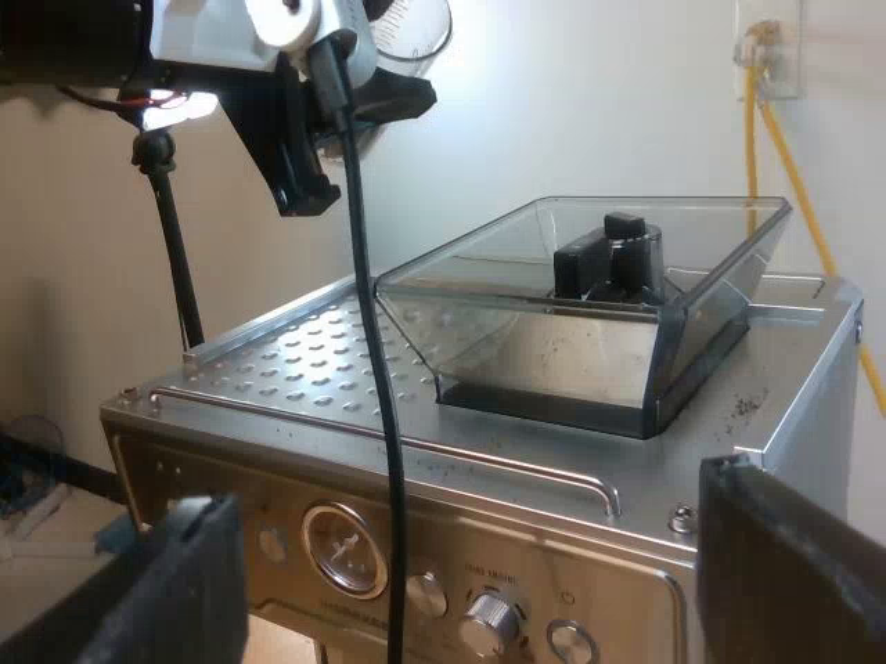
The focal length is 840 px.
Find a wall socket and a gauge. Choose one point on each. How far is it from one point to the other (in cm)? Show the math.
Wall socket: pixel (782, 83), depth ≈ 100.1 cm
Gauge: pixel (342, 552), depth ≈ 34.7 cm
Gap in the image plane ≈ 58.3 cm
Depth gap = 100.1 - 34.7 = 65.4 cm
Straight-line distance = √(gap in the image plane² + depth gap²) = √(58.3² + 65.4²) = 87.6 cm
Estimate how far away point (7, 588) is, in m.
1.893
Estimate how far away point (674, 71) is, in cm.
106.7
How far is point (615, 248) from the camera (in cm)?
37.2
